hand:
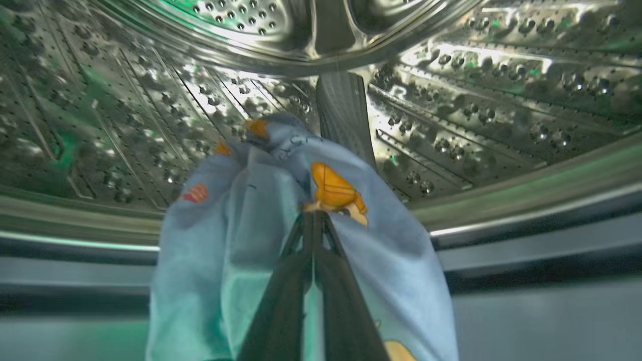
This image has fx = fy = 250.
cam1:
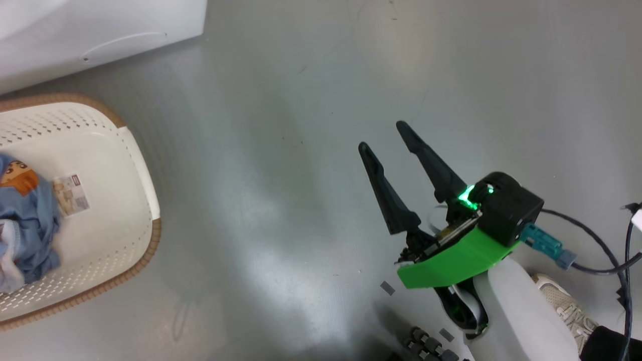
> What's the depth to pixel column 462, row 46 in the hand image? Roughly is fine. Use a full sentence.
Looking through the camera, pixel column 462, row 46 in the hand image is about 25 cm away.
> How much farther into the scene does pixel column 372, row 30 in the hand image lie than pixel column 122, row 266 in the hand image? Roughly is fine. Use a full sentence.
The offset in depth of pixel column 372, row 30 in the hand image relative to pixel column 122, row 266 in the hand image is 19 cm.
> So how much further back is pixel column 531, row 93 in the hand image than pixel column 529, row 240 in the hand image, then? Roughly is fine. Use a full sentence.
Pixel column 531, row 93 in the hand image is more remote from the camera than pixel column 529, row 240 in the hand image by 9 cm.
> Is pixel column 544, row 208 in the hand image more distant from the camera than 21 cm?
no
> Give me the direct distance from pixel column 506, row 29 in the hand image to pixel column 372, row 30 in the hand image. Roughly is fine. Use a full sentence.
The segment joining pixel column 506, row 29 in the hand image and pixel column 372, row 30 in the hand image has a length of 15 cm.
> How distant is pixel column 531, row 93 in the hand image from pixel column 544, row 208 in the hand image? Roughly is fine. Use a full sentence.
The distance from pixel column 544, row 208 in the hand image to pixel column 531, row 93 in the hand image is 15 cm.
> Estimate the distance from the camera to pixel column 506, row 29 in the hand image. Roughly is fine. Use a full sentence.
Seen from the camera, pixel column 506, row 29 in the hand image lies at a depth of 22 cm.
